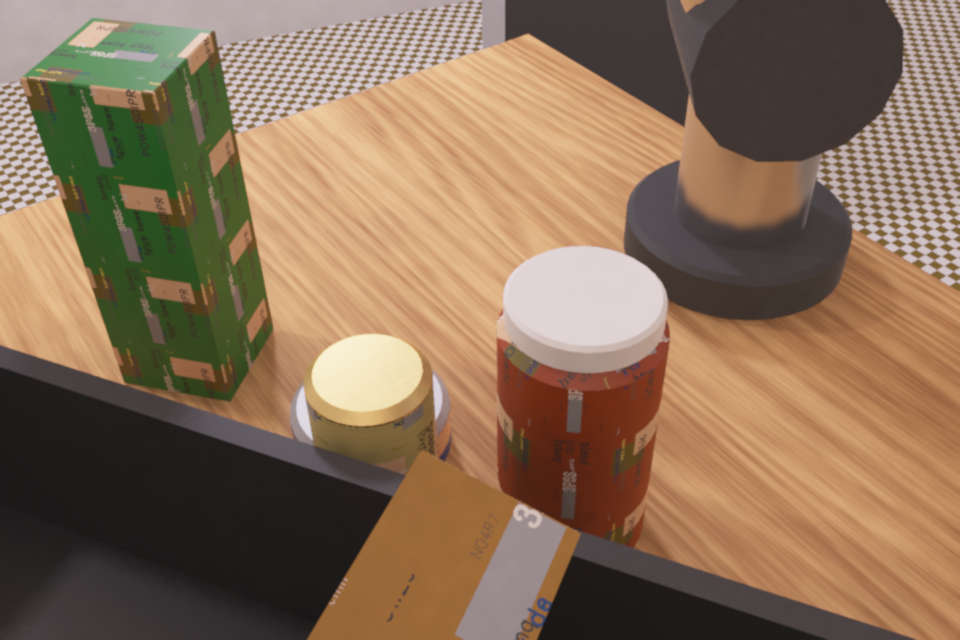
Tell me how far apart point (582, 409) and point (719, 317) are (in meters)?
0.249

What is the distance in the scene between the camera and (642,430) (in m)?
0.444

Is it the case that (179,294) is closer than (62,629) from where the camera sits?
No

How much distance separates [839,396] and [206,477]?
1.176 feet

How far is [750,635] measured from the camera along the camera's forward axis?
14.06 inches

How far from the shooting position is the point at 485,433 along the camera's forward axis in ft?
1.882

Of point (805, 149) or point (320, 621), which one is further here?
point (805, 149)

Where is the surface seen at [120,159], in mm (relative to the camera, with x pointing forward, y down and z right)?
(492, -77, -172)

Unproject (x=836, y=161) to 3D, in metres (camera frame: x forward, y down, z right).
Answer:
(2.289, -0.352, 0.793)

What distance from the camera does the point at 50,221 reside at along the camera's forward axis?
73.1 cm

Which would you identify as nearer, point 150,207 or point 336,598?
point 336,598

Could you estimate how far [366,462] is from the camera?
41.8 cm

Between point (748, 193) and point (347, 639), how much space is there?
1.399 feet

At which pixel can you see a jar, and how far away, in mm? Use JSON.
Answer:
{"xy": [581, 388], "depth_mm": 413}

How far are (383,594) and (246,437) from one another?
0.512 ft

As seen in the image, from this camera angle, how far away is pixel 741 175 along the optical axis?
605 millimetres

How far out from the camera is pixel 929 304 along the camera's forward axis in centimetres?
65.0

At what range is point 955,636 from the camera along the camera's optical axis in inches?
18.72
